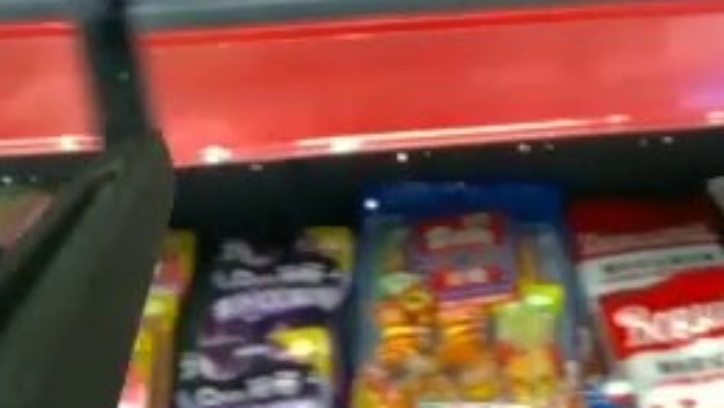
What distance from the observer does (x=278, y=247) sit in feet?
2.38

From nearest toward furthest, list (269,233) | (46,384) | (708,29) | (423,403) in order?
1. (46,384)
2. (708,29)
3. (423,403)
4. (269,233)

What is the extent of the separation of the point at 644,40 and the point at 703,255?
1.467ft

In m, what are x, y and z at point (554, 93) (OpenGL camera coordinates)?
(0.059, 0.033, -0.274)

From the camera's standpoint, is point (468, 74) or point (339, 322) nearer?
point (468, 74)

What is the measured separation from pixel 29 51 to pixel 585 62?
16.7cm

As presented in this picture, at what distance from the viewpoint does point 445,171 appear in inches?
28.87

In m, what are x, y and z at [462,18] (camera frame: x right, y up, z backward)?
(0.030, 0.054, -0.268)

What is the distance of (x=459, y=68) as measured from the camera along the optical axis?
0.27 meters

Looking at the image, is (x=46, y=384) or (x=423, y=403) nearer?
(x=46, y=384)

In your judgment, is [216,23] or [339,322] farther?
[339,322]

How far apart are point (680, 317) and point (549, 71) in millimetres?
404

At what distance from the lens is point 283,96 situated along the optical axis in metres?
0.28

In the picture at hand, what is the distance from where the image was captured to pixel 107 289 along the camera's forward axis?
0.347 ft

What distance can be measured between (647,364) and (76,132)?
17.36 inches

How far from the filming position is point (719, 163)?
2.422ft

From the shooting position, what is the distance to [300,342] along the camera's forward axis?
0.66 meters

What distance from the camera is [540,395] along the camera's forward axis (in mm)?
604

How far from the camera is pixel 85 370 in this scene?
0.10m

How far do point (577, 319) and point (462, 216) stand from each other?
120mm

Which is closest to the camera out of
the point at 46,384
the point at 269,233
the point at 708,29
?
the point at 46,384

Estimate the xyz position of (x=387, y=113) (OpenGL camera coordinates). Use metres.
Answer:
(0.008, 0.027, -0.280)

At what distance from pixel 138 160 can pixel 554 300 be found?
563 millimetres
